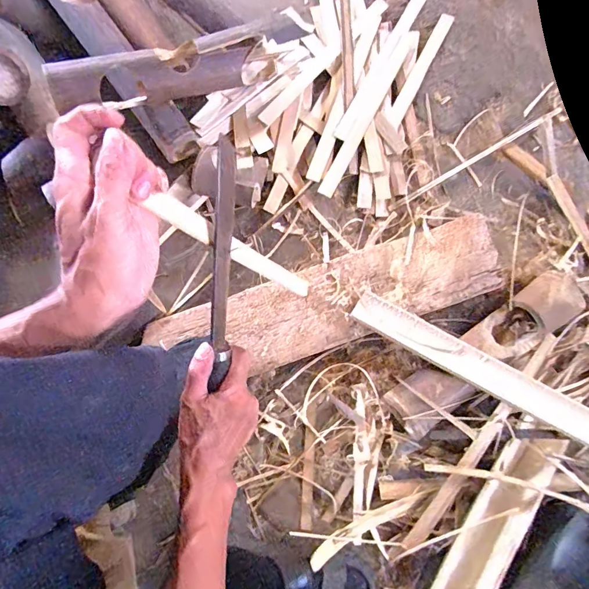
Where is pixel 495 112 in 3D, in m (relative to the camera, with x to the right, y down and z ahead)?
(0.337, -0.306, 0.662)

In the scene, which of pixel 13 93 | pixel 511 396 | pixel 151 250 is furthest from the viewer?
pixel 13 93

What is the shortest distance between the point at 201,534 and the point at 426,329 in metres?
0.36

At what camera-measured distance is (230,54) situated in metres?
0.59

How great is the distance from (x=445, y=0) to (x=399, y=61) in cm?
15.9

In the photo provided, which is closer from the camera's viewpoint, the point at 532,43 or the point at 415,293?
the point at 415,293

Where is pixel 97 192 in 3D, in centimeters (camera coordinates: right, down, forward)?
(-12.6, -6.5, 25.1)

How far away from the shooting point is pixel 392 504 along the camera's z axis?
53.3 cm

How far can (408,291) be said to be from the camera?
562 millimetres

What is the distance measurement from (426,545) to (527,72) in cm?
75.4

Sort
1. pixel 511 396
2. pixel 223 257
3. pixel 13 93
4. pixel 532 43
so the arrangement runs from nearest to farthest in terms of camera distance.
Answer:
pixel 223 257
pixel 511 396
pixel 13 93
pixel 532 43

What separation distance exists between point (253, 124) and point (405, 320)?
389 millimetres

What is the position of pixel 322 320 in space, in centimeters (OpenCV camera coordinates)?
(4.0, 3.7, 55.4)

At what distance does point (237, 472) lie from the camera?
0.56 meters

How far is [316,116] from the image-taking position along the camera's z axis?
25.98 inches

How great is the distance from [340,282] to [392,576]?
40.6cm

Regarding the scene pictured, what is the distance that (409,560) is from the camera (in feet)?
1.77

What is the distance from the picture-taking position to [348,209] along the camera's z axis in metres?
0.63

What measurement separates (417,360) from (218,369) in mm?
312

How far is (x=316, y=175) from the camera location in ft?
2.07

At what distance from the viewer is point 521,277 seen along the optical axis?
1.946 feet

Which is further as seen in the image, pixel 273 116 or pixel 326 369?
pixel 273 116

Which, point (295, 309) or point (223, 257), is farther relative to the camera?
point (295, 309)
